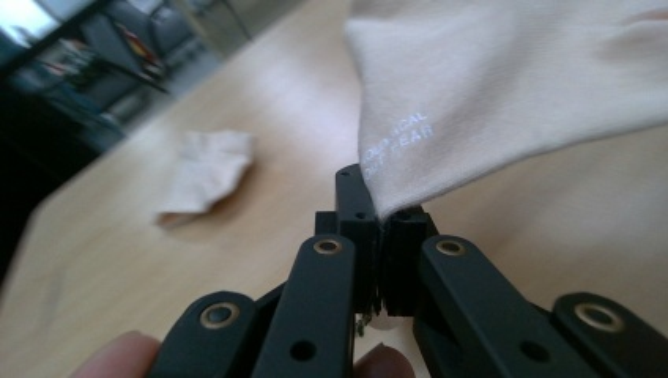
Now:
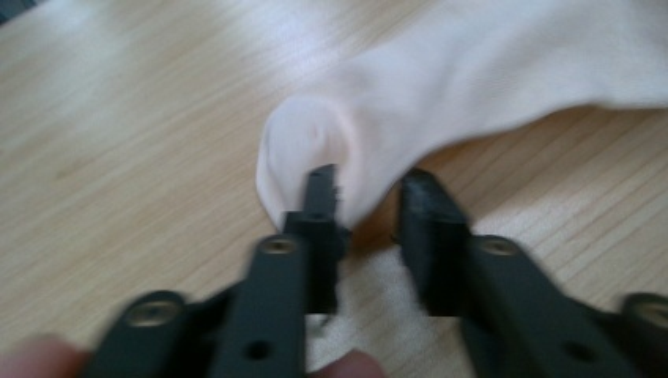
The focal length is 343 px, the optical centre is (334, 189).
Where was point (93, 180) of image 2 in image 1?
[156, 232]
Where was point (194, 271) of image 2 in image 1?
[205, 269]
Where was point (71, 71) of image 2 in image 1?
[148, 174]
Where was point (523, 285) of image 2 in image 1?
on the gripper
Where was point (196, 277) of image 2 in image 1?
[206, 272]
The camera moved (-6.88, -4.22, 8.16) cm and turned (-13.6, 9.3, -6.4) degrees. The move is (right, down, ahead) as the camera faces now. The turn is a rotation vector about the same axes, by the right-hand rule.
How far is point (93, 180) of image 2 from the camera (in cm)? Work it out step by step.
In image 1: (156, 232)
Lens distortion: small
Corrected for the turn = (156, 232) rotated by (13.6, -9.3, 6.4) degrees = (77, 125)
Parallax in y = 125 - 180 = -55 px
Pixels from centre = 125 - 189 = -64 px
Depth = (focal length * move down - pixels from centre * move ahead) / parallax = (343 * (-4.22) - (-64) * 8.16) / (-55) = (-1447.46 - (-522.24)) / (-55) = -925.22 / (-55) = 16.8 cm
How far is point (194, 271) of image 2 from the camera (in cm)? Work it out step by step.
In image 1: (205, 269)
Lens distortion: small
Corrected for the turn = (205, 269) rotated by (13.6, -9.3, 6.4) degrees = (136, 170)
Parallax in y = 170 - 271 = -101 px
Pixels from centre = 170 - 189 = -19 px
Depth = (focal length * move down - pixels from centre * move ahead) / parallax = (343 * (-4.22) - (-19) * 8.16) / (-101) = (-1447.46 - (-155.04)) / (-101) = -1292.42 / (-101) = 12.8 cm
